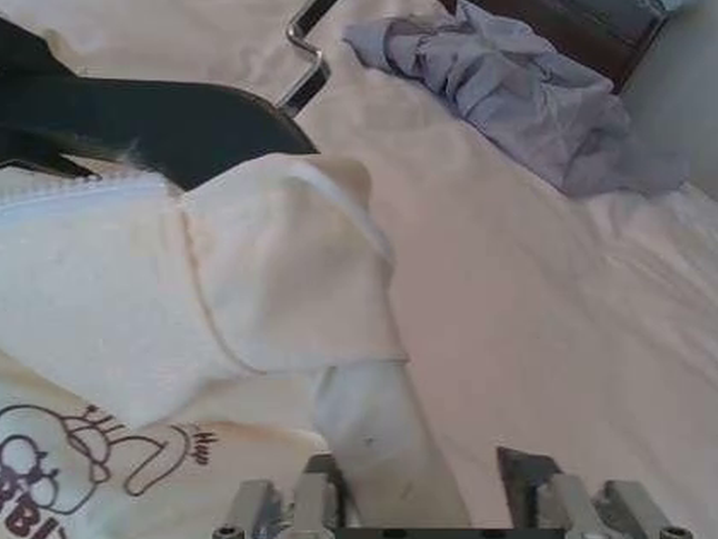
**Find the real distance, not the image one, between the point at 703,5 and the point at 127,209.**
130.8 inches

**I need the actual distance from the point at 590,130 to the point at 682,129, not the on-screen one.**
94.0 inches

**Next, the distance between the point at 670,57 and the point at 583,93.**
92.9 inches

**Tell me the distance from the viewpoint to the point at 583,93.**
40.4 inches

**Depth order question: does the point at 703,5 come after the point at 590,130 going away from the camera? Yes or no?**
yes

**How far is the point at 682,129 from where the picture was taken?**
121.3 inches

